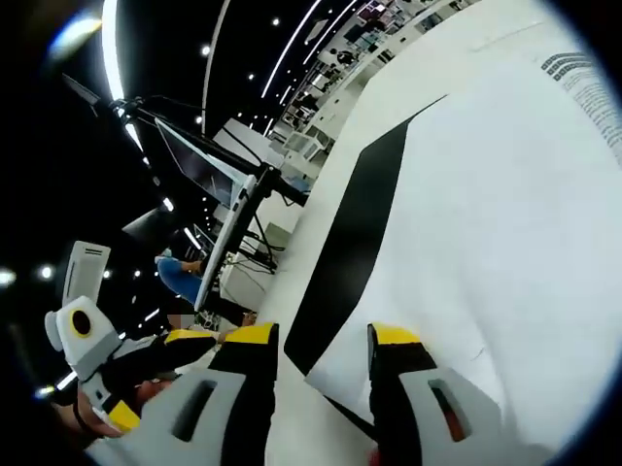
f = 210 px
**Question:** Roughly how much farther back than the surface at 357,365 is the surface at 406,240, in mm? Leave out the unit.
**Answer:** 25

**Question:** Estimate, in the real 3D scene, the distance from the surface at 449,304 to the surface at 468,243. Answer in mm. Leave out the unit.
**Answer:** 34

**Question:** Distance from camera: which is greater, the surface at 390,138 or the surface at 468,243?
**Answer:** surface at 390,138

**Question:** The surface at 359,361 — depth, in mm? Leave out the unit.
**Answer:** 111

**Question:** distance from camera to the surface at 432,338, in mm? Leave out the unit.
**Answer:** 80

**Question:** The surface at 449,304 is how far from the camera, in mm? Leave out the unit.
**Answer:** 82

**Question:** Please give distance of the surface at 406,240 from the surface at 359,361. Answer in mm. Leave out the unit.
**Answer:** 88

